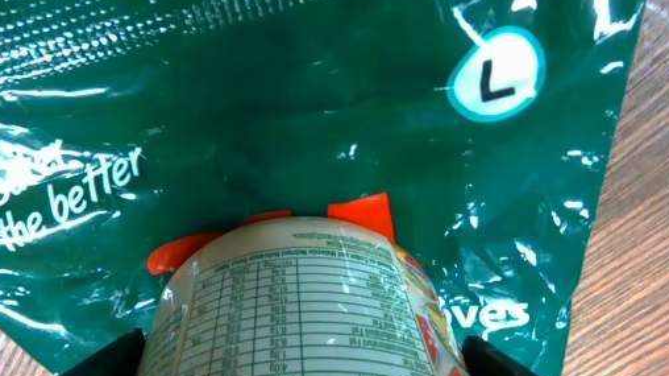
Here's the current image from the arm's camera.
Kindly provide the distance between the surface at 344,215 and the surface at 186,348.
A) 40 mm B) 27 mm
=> A) 40 mm
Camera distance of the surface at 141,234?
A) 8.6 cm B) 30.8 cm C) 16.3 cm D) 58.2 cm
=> A) 8.6 cm
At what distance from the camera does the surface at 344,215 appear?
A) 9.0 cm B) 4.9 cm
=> A) 9.0 cm
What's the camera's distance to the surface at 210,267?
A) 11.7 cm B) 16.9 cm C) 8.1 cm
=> C) 8.1 cm
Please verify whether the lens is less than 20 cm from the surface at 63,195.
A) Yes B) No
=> A) Yes
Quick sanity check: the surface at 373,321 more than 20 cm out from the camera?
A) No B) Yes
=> A) No
